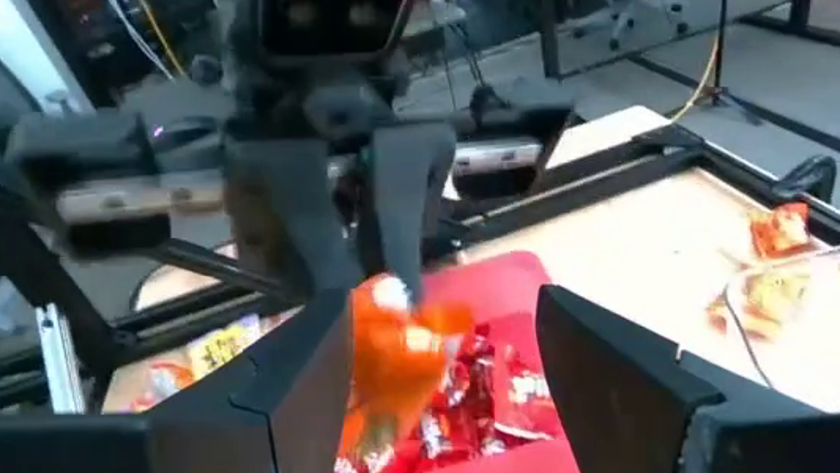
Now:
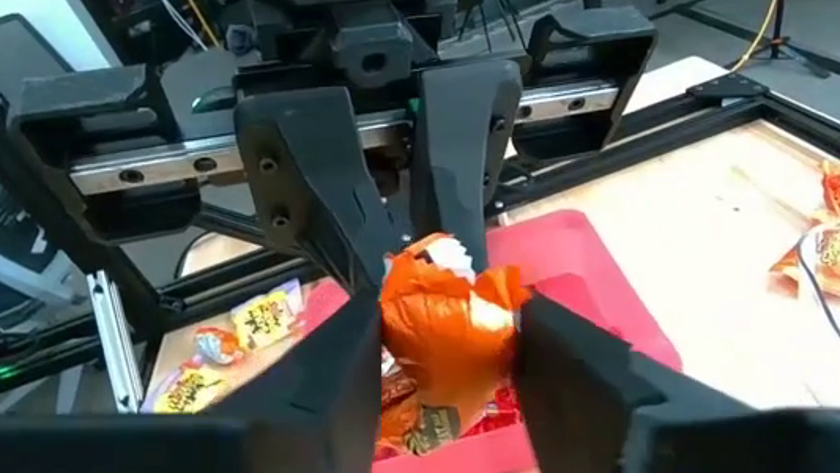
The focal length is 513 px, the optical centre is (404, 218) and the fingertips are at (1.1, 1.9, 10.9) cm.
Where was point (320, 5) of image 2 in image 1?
[295, 67]
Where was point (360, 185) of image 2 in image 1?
[325, 224]
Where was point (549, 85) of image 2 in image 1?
[488, 139]
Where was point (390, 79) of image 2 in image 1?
[351, 131]
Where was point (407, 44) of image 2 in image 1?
[367, 105]
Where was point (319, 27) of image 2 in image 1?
[292, 85]
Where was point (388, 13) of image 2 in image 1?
[352, 76]
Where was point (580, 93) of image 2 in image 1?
[512, 147]
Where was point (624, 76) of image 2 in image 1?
[547, 137]
